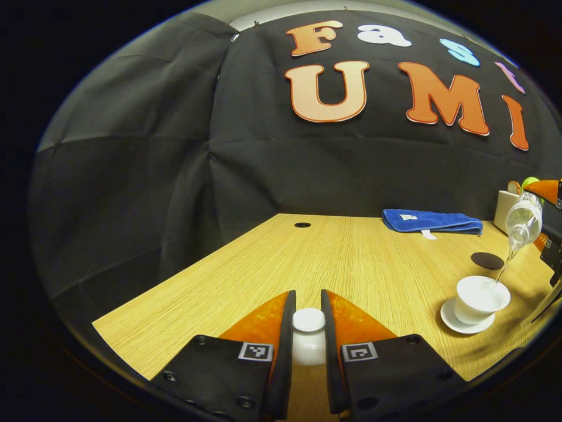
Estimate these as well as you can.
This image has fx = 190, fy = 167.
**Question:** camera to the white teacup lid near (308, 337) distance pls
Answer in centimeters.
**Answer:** approximately 8.5 centimetres

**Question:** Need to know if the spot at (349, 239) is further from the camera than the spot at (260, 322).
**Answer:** yes

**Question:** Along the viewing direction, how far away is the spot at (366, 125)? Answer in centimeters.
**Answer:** approximately 55.2 centimetres

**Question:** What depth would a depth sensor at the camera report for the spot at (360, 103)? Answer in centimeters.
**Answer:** approximately 52.7 centimetres

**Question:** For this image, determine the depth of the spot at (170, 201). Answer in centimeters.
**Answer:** approximately 54.8 centimetres

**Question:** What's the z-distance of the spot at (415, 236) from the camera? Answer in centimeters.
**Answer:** approximately 44.8 centimetres

